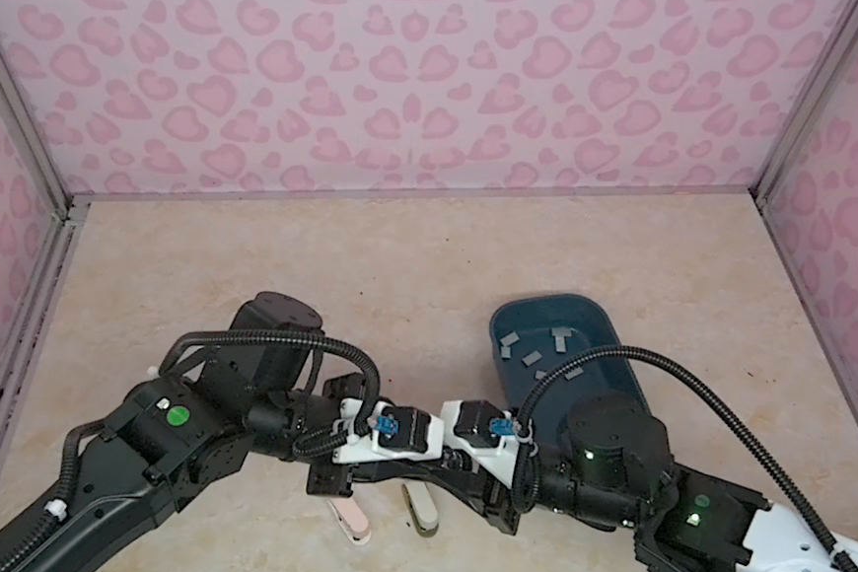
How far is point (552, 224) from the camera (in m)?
1.193
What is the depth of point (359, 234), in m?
1.184
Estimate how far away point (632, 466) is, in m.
0.556
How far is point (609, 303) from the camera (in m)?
1.099
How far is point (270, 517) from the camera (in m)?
0.893
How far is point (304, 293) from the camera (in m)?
1.113
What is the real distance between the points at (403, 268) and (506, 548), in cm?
44.1
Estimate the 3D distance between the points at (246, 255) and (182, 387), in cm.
62.7
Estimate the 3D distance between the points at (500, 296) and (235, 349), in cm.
62.1
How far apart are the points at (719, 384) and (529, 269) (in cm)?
30.7
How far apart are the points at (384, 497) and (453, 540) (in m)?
0.096
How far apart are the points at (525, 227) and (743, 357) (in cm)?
36.7
